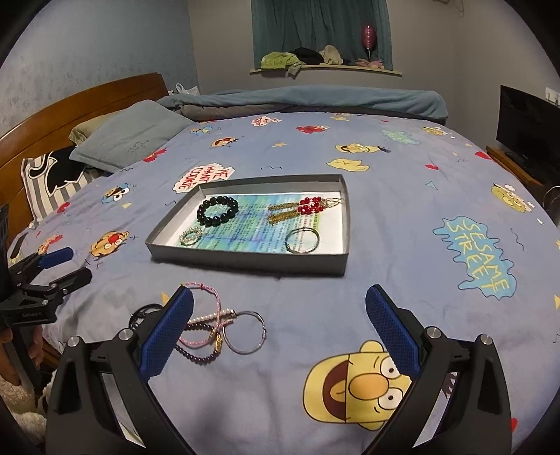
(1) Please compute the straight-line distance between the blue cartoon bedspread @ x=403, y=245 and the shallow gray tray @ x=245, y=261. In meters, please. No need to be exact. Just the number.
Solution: 0.21
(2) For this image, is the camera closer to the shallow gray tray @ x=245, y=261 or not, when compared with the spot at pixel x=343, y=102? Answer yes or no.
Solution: yes
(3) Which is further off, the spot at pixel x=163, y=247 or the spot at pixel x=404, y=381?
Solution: spot at pixel x=163, y=247
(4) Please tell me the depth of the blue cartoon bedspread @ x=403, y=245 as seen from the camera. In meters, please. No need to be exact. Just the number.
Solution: 0.25
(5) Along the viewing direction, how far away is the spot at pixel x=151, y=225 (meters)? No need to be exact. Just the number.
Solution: 0.38
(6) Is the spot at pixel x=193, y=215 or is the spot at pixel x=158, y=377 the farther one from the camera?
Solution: spot at pixel x=193, y=215
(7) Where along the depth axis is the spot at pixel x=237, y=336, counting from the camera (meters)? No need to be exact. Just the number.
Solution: 0.20
